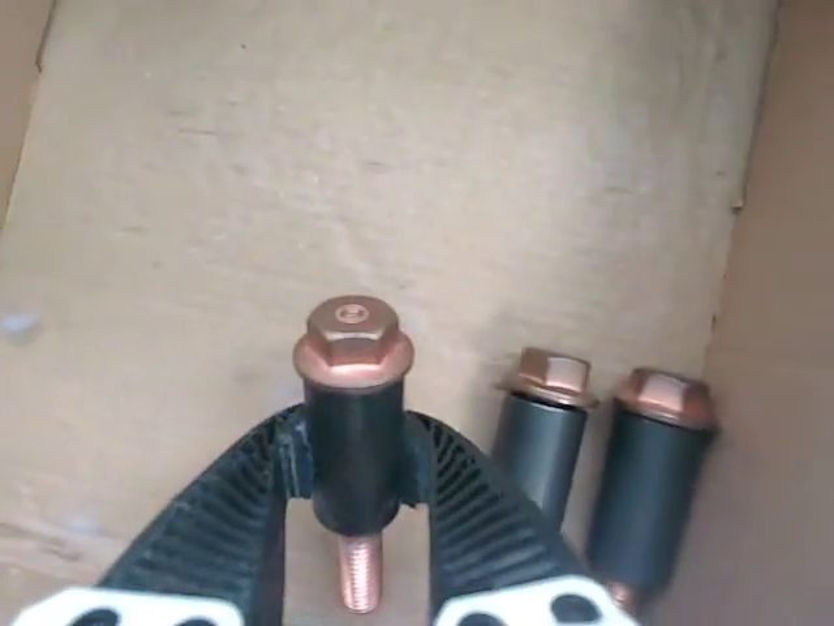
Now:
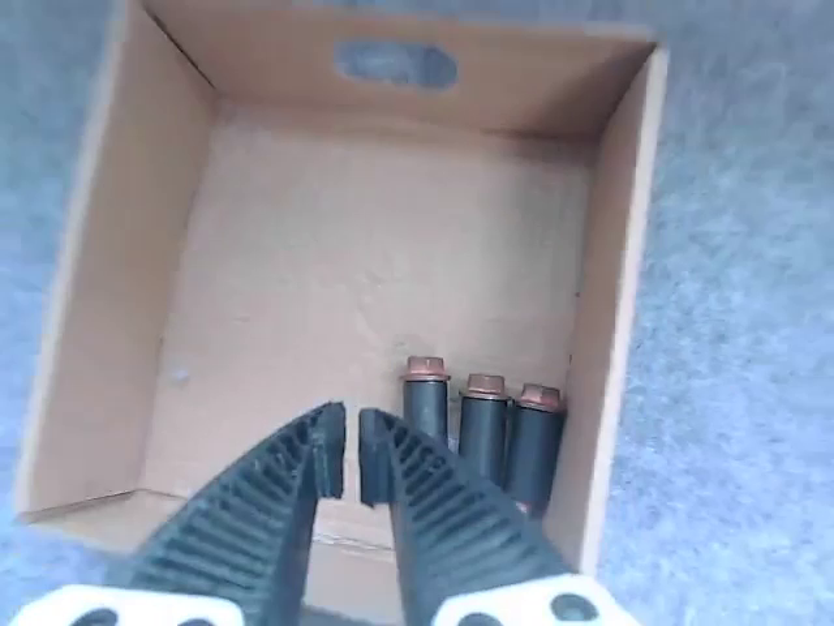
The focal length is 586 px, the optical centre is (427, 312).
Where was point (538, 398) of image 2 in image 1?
[677, 403]
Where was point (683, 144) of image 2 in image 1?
out of view
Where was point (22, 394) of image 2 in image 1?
out of view
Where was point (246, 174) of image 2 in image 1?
out of view
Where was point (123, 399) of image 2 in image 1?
out of view
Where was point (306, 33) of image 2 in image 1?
out of view
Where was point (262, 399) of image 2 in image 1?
[171, 366]
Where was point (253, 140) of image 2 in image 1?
out of view
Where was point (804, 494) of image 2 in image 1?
out of view
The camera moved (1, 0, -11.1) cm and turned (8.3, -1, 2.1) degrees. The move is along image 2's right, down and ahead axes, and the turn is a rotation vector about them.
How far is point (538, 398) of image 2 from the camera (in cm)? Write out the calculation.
Same point in image 1: (677, 403)
Lens distortion: small
With the camera's turn undone = (677, 403) rotated by (-8.3, 1, -2.1) degrees = (703, 484)
Shift in x = 703 − 538 = 165 px
Pixels from centre = 703 − 427 = 276 px
Depth = (focal length × move right − pixels from centre × move ahead) ÷ shift = (586 × 1 − 276 × (-11.1)) ÷ 165 = (586 − (-3063.6)) ÷ 165 = 3649.6 ÷ 165 = 22.1 cm
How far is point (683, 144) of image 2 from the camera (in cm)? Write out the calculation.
Same point in image 1: out of view, so can't triangulate
Depth by eye ≈ 24.3 cm
